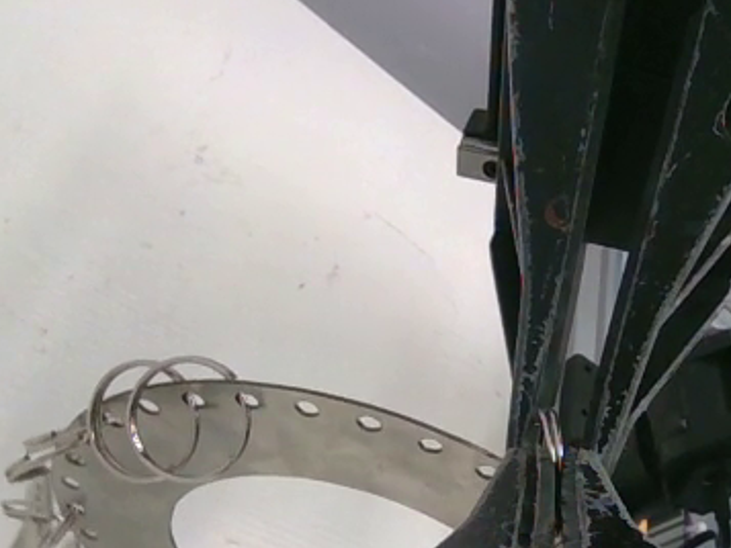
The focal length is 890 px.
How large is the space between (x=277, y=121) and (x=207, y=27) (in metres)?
0.068

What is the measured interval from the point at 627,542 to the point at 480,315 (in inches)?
19.36

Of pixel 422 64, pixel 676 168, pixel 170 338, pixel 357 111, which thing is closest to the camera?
pixel 676 168

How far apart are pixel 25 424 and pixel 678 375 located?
329 mm

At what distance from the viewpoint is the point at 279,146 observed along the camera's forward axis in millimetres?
557

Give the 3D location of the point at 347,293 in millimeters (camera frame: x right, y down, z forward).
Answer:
(-8, 12, 524)

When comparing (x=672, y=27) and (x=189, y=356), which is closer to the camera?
(x=672, y=27)

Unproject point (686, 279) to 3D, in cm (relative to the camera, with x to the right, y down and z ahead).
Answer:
(6.2, 0.1, 16.5)

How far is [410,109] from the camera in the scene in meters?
0.655

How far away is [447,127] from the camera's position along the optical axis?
672 millimetres

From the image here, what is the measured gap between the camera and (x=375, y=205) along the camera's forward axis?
1.898 feet

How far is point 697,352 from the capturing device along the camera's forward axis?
48.9cm

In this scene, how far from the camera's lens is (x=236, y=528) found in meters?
0.409

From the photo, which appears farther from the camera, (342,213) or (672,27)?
(342,213)

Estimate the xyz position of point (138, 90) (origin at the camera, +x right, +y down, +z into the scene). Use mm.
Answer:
(-114, -94, 515)

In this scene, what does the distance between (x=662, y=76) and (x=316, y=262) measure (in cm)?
37.2

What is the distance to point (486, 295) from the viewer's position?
598mm

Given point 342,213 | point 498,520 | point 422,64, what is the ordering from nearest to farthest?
point 498,520 → point 342,213 → point 422,64

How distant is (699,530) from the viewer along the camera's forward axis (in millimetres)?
533

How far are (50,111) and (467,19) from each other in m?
0.313

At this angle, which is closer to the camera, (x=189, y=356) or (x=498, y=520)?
(x=498, y=520)

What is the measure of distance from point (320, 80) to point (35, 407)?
0.301 metres

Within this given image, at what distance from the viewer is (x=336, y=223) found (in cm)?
55.0
